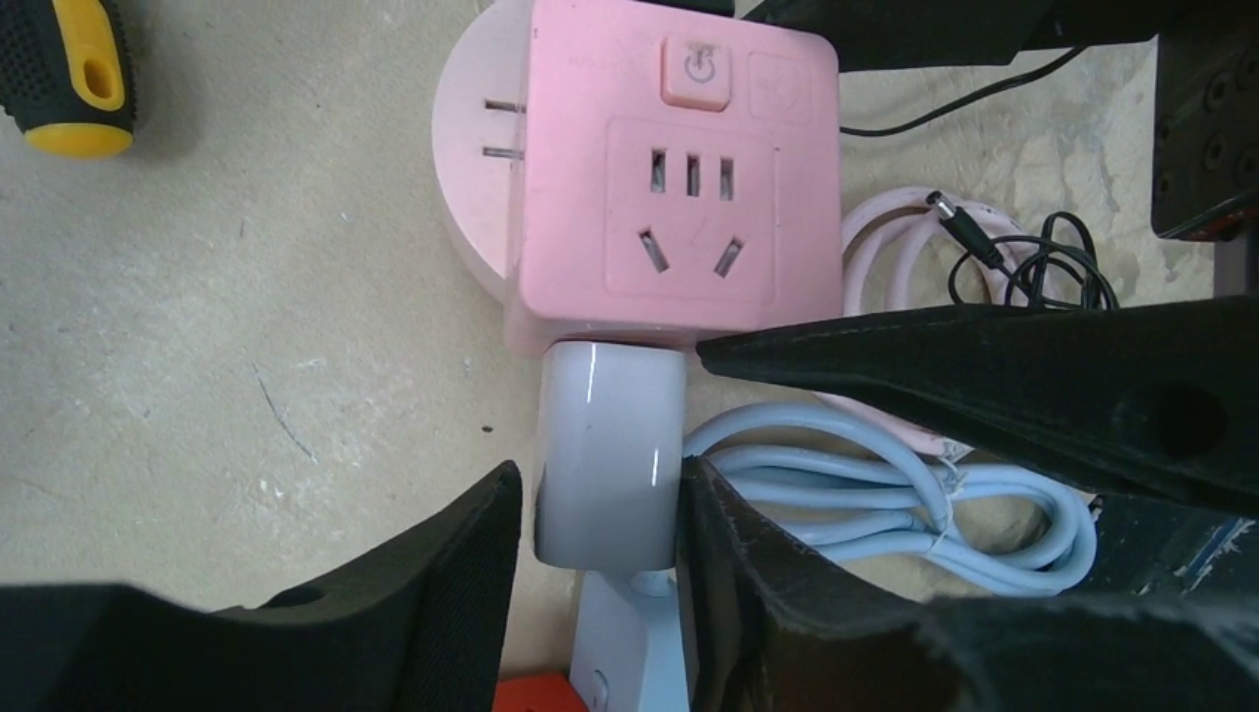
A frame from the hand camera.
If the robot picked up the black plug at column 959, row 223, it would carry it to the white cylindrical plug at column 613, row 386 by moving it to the left in the frame.
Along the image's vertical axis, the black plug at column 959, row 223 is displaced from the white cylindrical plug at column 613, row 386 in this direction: up.
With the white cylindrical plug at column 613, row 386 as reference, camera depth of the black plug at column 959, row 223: farther.
